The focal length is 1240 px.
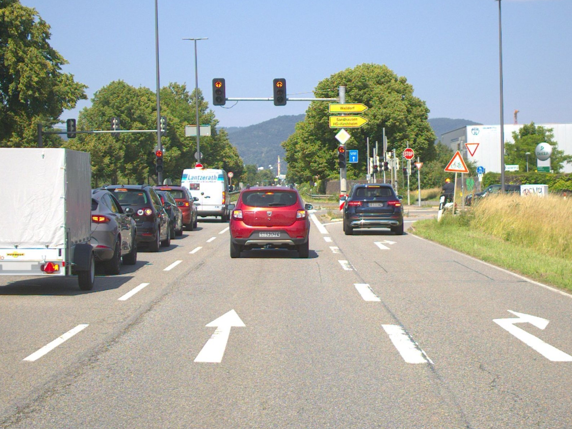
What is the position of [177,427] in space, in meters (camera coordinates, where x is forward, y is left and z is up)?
(7.91, 0.69, -1.35)

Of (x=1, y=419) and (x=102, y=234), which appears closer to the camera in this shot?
(x=1, y=419)

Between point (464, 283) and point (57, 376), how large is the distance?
35.1 feet

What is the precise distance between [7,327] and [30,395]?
466 centimetres

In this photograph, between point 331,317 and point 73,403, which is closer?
point 73,403

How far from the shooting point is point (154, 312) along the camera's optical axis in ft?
50.1

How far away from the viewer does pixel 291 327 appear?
1353 centimetres

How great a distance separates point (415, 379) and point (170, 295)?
8.21m

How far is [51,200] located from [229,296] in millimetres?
2809

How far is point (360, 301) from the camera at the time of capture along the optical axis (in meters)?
16.5

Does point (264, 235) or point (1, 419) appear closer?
point (1, 419)

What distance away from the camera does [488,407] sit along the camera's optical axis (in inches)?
339

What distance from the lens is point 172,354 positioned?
1149cm

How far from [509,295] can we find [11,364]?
8.67 meters

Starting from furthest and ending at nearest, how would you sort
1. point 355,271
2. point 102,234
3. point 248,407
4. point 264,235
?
point 264,235
point 355,271
point 102,234
point 248,407

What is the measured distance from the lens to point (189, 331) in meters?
13.1

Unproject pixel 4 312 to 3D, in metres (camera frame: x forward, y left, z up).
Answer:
(15.26, 3.47, -1.20)

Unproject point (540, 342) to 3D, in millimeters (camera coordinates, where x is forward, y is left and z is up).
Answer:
(12304, -2532, -1261)

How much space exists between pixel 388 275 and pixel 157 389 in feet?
40.7

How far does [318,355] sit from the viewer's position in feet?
37.3

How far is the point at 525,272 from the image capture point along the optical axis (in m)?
22.0

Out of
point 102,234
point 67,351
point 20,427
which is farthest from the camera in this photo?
point 102,234

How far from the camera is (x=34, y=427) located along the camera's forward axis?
8010mm
